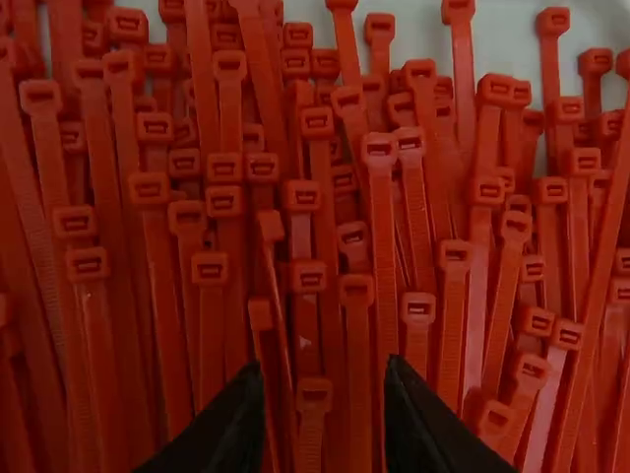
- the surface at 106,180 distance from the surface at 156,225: 0.7 inches
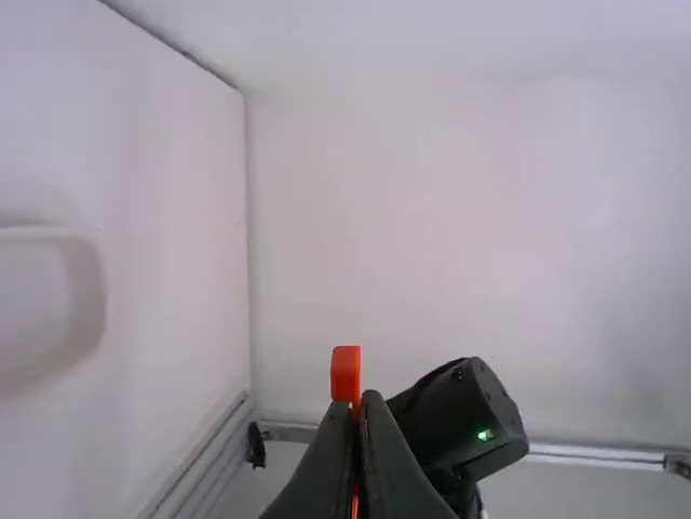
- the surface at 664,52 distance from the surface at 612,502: 34.7 inches
